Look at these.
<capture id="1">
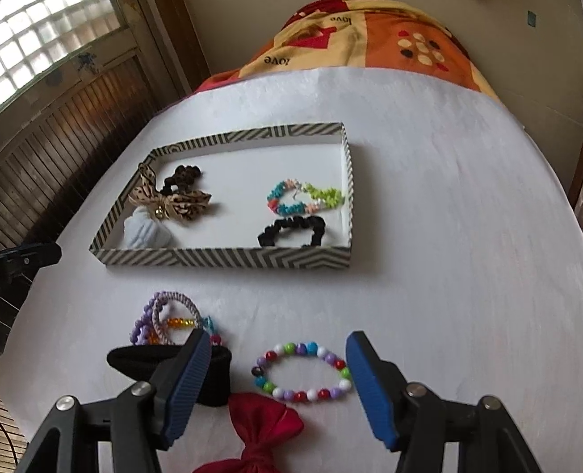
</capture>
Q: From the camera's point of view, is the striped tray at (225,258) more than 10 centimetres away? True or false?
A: true
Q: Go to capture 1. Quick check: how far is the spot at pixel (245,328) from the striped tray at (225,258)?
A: 7.2 centimetres
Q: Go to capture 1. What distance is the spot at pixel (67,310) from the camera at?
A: 28.0 centimetres
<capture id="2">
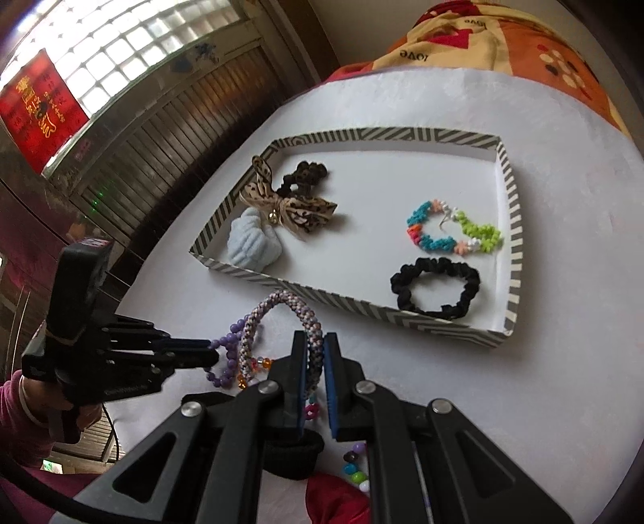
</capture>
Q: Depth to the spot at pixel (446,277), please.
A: 17.6 centimetres
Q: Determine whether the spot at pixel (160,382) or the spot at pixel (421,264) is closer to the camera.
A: the spot at pixel (160,382)
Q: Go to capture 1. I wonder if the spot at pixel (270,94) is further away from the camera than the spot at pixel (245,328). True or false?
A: true
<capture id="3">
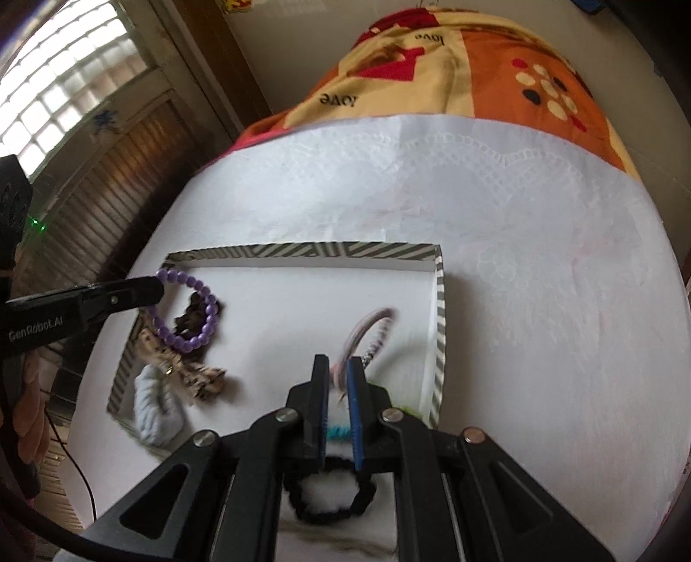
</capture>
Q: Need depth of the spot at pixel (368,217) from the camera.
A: 25.1 centimetres
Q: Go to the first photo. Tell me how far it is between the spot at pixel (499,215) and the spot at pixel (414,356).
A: 21.8 centimetres
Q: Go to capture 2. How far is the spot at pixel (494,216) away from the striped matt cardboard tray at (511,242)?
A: 5.0 centimetres
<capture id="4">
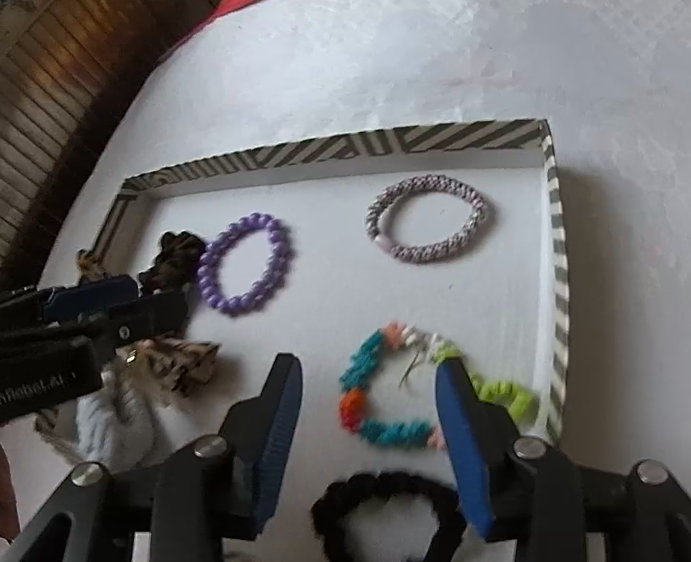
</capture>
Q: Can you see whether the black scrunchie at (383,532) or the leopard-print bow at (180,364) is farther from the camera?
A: the leopard-print bow
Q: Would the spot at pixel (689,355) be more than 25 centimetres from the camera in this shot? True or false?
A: false
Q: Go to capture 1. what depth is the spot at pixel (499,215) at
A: 27.1 centimetres
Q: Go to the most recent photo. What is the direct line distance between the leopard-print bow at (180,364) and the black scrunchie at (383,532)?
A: 14.5 centimetres
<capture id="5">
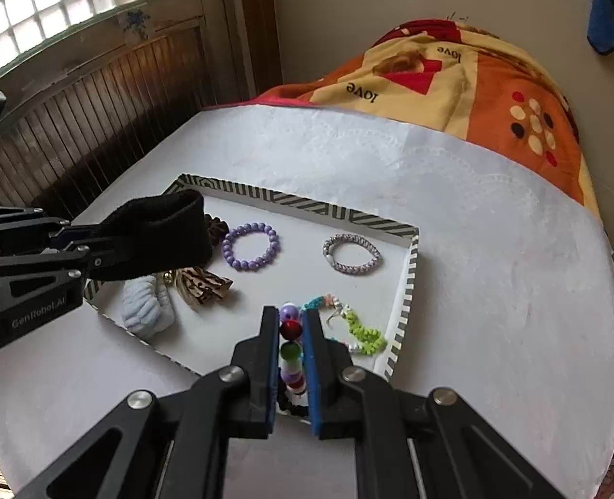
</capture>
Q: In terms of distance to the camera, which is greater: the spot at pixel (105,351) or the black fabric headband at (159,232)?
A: the spot at pixel (105,351)
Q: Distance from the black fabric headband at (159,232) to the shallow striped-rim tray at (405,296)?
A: 22.3 centimetres
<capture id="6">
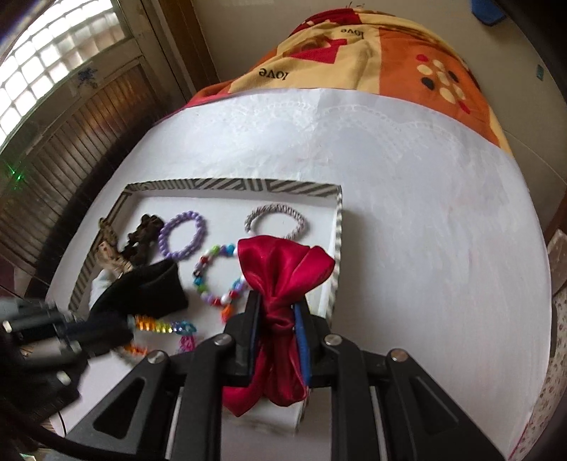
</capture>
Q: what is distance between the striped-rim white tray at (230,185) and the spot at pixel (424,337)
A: 26.4 centimetres
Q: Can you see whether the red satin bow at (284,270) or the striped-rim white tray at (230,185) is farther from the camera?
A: the striped-rim white tray
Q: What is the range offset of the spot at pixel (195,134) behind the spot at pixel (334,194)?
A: 10.8 centimetres
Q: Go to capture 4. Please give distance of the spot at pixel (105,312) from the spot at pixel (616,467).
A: 22.8 centimetres
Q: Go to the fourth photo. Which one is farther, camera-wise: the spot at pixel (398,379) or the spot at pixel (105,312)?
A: the spot at pixel (398,379)
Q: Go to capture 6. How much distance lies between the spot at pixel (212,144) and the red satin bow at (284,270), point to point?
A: 27.2 centimetres
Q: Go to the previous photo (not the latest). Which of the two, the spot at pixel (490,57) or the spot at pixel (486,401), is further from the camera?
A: the spot at pixel (490,57)
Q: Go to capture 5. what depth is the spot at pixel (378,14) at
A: 50.8 centimetres
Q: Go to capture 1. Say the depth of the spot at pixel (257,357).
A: 21.5 centimetres
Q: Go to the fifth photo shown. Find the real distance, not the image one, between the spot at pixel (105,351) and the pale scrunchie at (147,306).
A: 9.1 centimetres
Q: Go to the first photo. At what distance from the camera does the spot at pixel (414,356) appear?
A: 19.6 centimetres
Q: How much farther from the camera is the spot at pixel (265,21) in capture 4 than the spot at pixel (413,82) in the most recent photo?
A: 10.2 centimetres
